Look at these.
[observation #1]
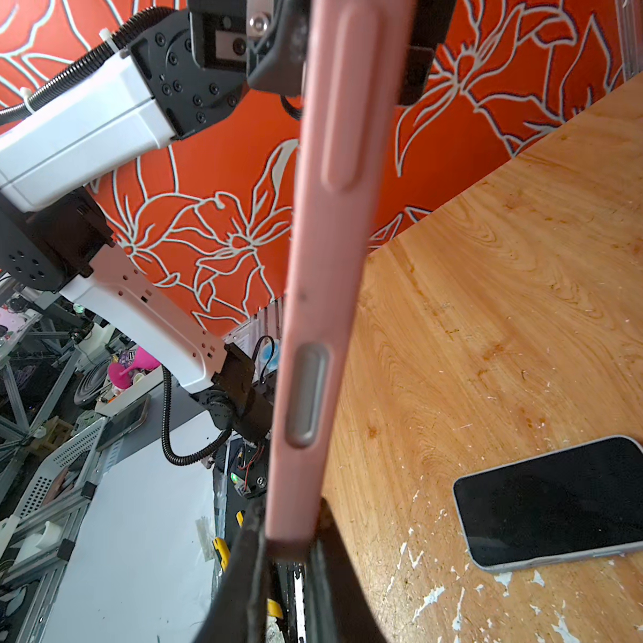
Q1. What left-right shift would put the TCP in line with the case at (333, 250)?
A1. Right by 0.7 centimeters

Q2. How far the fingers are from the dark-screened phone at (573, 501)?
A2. 31.6 centimeters

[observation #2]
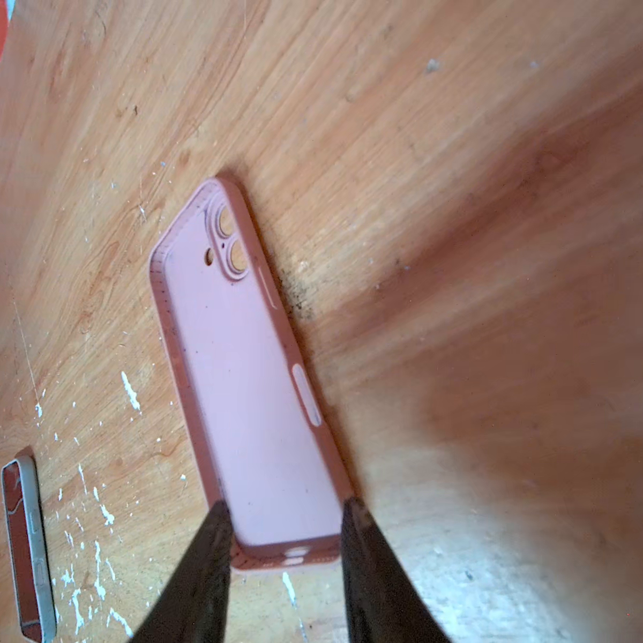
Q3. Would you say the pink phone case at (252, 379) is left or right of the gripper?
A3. Left

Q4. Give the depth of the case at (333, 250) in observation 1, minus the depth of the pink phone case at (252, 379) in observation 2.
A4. -10.5 centimeters

